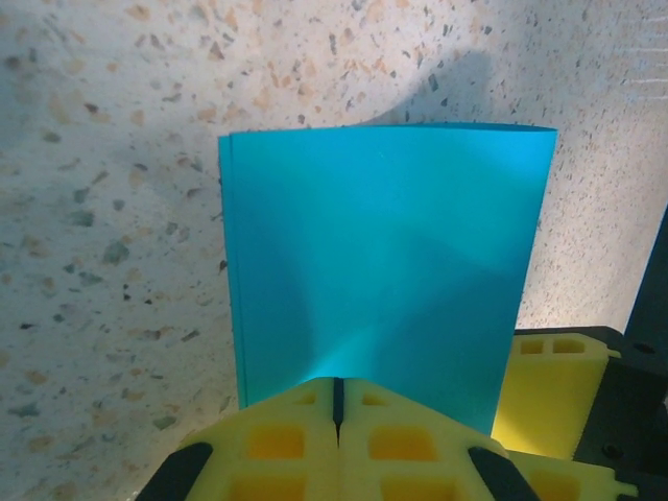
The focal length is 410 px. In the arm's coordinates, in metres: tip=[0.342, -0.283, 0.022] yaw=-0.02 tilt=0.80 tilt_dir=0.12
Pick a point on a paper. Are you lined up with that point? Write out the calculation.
Paper: at (379, 242)
Spot straight below the gripper: (306, 375)
Gap right in the picture ≈ 0.012 m
Gap up in the picture ≈ 0.035 m
Picture right, in the arm's axes = (cos(yaw), sin(yaw)) = (cos(-0.02), sin(-0.02)) = (1.000, -0.020)
Picture up, in the arm's axes = (-sin(yaw), cos(yaw)) = (0.020, 1.000)
Move = gap right × picture right + gap up × picture up = 0.012 × (1.000, -0.020) + 0.035 × (0.020, 1.000) = (0.013, 0.035) m
Goal = tip + move = (0.342, -0.283) + (0.013, 0.035) = (0.355, -0.248) m
Length of the move = √(0.013² + 0.035²) = 0.037 m
Lined up (within 0.02 m)? 0.037 ≥ 0.02, so no
